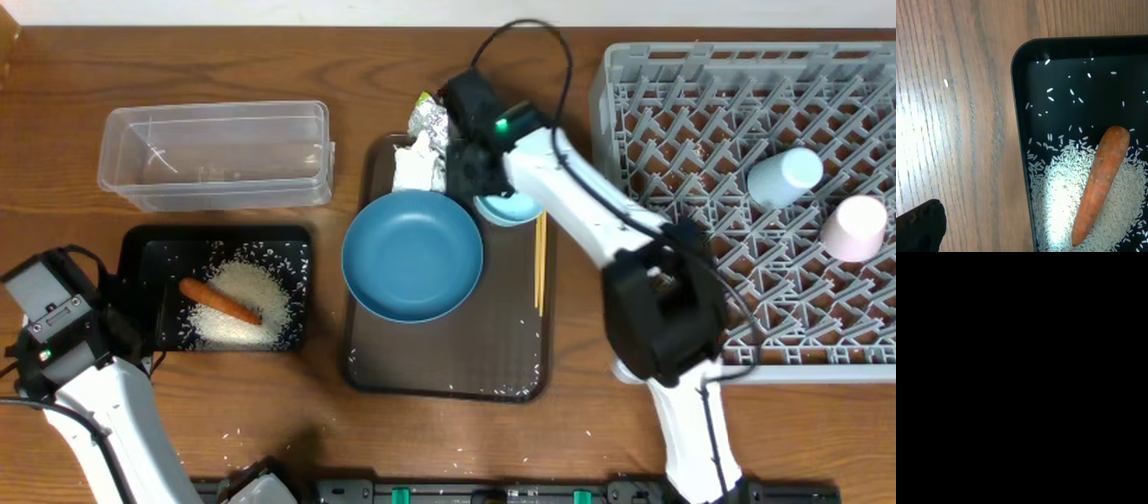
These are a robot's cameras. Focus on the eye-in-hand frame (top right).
Along the approach axis, how far is the black bin at pixel <1107, 46> ahead of the jaws in inches? A rough figure will do. Leave out the unit.
6

To point the jaws dead-on at the black bin at pixel <1107, 46>, how much should they move horizontally and vertically in the tool frame in inches? A rough figure will do. Leave out the unit. Positive means right and down.
(2, -2)

From the tips of the fingers, how far is it to the carrot at pixel <1100, 181> in inches? A rough figure will do. Leave out the unit.
6

